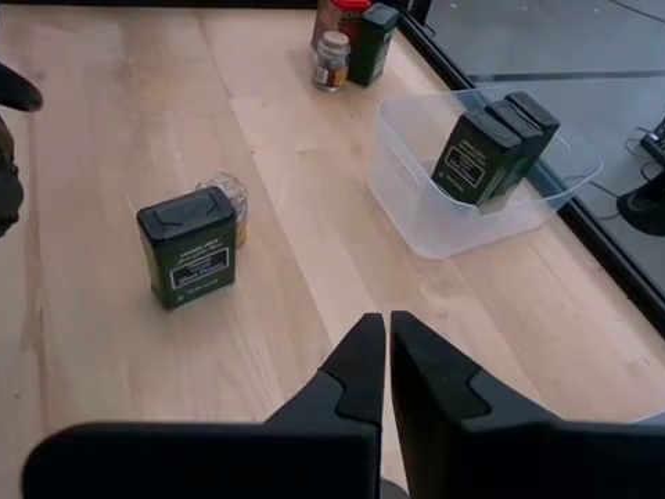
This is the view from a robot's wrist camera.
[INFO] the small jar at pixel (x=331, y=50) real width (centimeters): 4.1
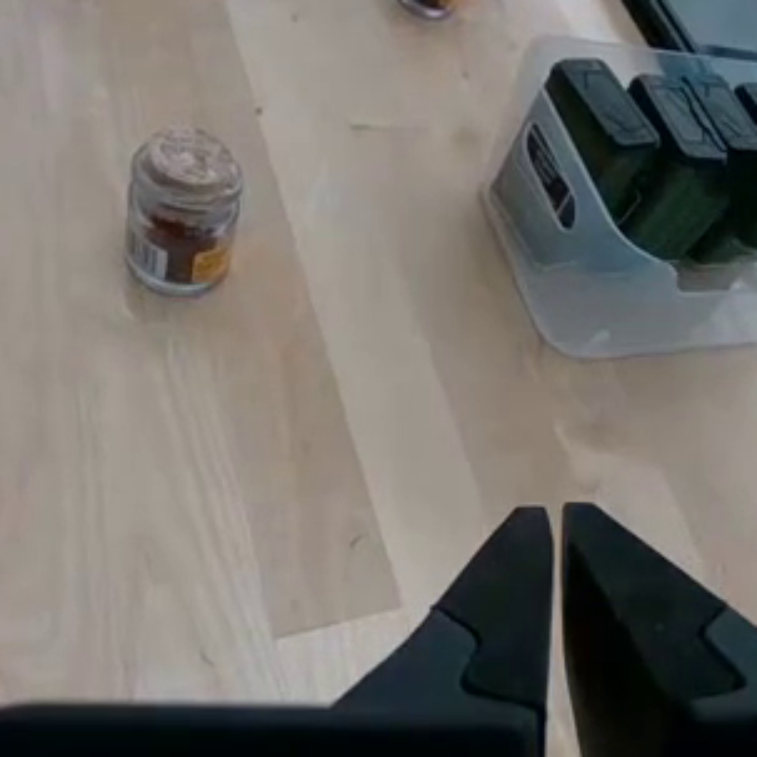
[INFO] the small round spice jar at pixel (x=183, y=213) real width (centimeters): 4.0
